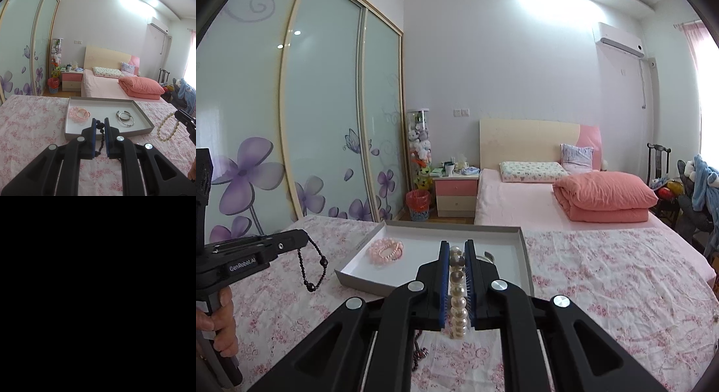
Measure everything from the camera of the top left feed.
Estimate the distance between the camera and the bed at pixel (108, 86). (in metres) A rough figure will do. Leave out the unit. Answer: 1.5
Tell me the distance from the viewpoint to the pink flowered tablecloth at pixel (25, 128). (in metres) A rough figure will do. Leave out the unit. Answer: 0.2
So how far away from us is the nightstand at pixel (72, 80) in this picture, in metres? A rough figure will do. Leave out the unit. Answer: 1.9
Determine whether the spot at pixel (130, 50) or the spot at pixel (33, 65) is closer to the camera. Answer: spot at pixel (33, 65)
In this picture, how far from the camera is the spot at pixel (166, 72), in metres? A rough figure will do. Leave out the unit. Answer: 2.2
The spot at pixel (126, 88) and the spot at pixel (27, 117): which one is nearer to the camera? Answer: spot at pixel (27, 117)
